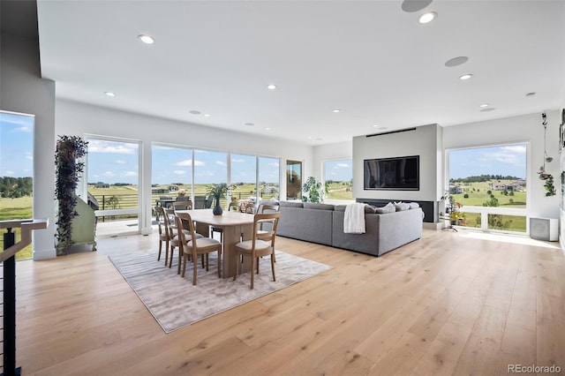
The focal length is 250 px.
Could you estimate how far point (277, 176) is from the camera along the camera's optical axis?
930cm

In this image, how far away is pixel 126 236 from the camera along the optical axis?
5738 millimetres

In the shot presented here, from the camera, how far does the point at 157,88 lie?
426 cm

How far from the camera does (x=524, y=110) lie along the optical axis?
5.48 metres

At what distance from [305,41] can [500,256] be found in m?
4.65

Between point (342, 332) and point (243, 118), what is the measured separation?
5216mm

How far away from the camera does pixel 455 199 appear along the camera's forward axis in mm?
6914

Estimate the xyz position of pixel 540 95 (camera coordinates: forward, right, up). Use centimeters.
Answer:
(453, 470, 168)

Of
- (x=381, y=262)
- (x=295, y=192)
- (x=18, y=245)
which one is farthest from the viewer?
(x=295, y=192)

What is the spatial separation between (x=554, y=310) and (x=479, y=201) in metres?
4.93

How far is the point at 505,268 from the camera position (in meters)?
3.59

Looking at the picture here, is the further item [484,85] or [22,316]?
[484,85]

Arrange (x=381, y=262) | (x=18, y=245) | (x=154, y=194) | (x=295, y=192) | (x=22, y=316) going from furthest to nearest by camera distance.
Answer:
(x=295, y=192) → (x=154, y=194) → (x=381, y=262) → (x=22, y=316) → (x=18, y=245)

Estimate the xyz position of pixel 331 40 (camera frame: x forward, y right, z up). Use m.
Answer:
(2.79, 0.55, 1.66)

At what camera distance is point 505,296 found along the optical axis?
2711 millimetres

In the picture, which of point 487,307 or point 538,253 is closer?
point 487,307

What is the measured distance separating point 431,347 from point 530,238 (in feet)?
18.8

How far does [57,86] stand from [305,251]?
5.12 metres

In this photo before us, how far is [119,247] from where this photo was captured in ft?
15.6

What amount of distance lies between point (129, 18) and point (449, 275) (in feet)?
15.6

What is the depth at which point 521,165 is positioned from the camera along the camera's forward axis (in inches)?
234

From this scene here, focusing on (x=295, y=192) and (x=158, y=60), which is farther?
(x=295, y=192)

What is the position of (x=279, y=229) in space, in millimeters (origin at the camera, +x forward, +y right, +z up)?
(5703, -71, -961)
